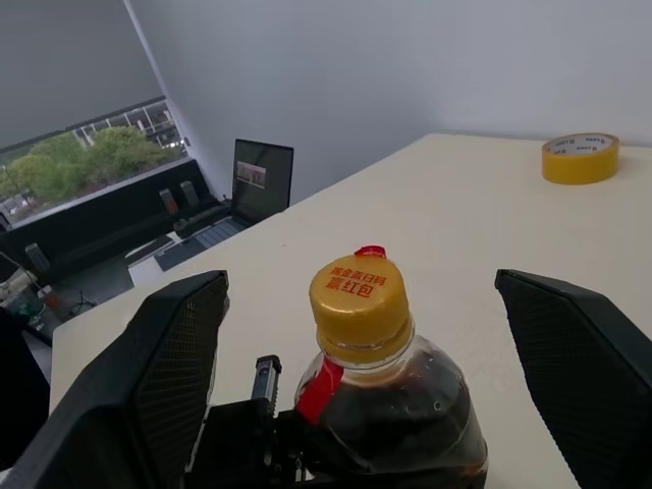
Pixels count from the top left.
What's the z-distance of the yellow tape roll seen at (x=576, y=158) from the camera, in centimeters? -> Approx. 49.3cm.
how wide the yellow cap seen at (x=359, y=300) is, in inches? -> Approx. 1.0in.
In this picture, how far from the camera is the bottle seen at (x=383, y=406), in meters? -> Approx. 0.116m.
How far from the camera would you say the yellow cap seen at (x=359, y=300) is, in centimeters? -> Approx. 10.2cm.
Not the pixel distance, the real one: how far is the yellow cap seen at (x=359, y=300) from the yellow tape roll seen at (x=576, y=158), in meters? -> Approx. 0.512m.
